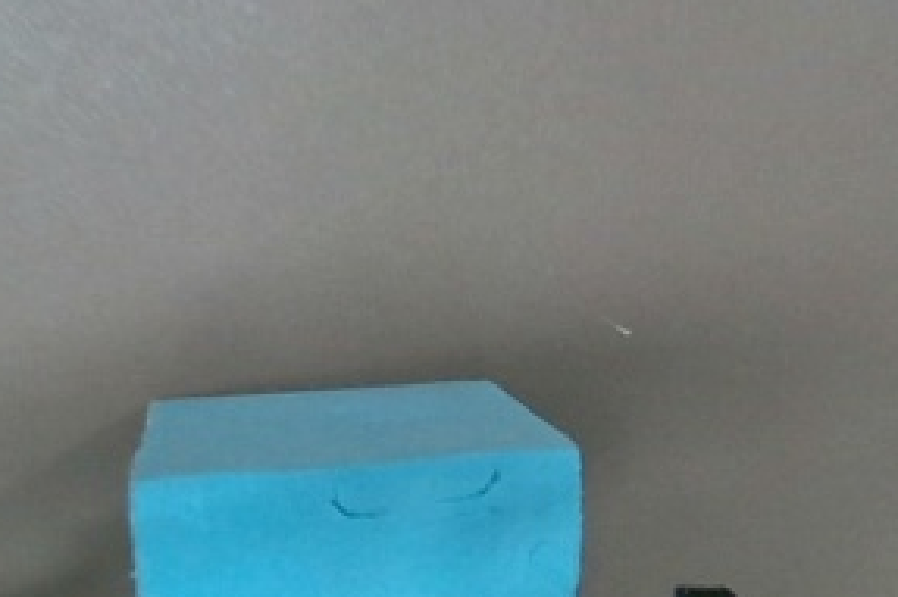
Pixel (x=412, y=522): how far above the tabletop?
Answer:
6.2 centimeters
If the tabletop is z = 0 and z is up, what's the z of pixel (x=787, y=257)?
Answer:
0.0 centimeters
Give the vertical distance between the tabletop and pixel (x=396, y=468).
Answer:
6.1 centimeters
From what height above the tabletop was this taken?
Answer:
21.7 centimeters
